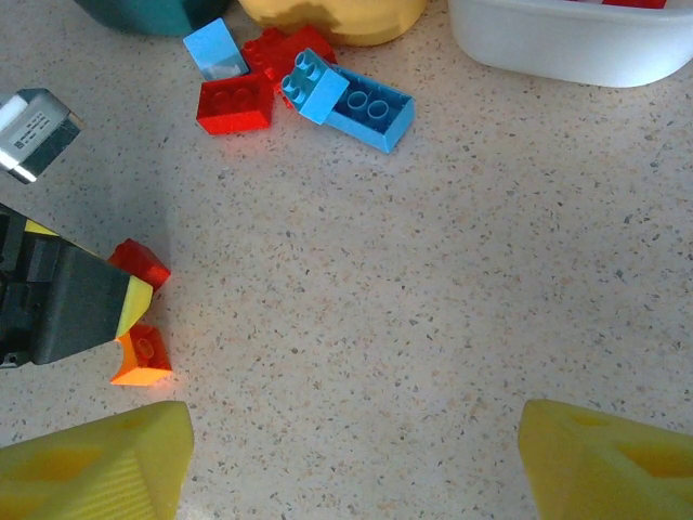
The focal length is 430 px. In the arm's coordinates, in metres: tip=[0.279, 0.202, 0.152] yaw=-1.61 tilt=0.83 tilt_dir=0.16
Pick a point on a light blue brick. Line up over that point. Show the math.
Light blue brick: at (374, 113)
Spot straight below the gripper: (412, 420)
Error right in the picture: about -0.011 m
Error up in the picture: about 0.182 m
Picture right, in the arm's axes = (cos(yaw), sin(yaw)) = (cos(-1.61), sin(-1.61)) = (-0.039, -0.999)
Picture up, in the arm's axes = (-sin(yaw), cos(yaw)) = (0.999, -0.039)
Move = error right * picture right + error up * picture up = -0.011 * (-0.039, -0.999) + 0.182 * (0.999, -0.039) = (0.182, 0.004) m
Goal = tip + move = (0.279, 0.202) + (0.182, 0.004) = (0.461, 0.206) m
Length of the move = sqrt(0.182^2 + 0.004^2) = 0.182 m
Lined up before moving (within 0.02 m)? 0.182 >= 0.02, so no
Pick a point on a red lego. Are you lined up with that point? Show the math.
Red lego: at (234, 103)
Spot straight below the gripper: (412, 420)
Error right in the picture: about -0.106 m
Error up in the picture: about 0.204 m
Picture right, in the arm's axes = (cos(yaw), sin(yaw)) = (cos(-1.61), sin(-1.61)) = (-0.039, -0.999)
Picture up, in the arm's axes = (-sin(yaw), cos(yaw)) = (0.999, -0.039)
Move = error right * picture right + error up * picture up = -0.106 * (-0.039, -0.999) + 0.204 * (0.999, -0.039) = (0.208, 0.098) m
Goal = tip + move = (0.279, 0.202) + (0.208, 0.098) = (0.487, 0.300) m
Length of the move = sqrt(0.208^2 + 0.098^2) = 0.230 m
Lined up (within 0.02 m)? 0.230 >= 0.02, so no
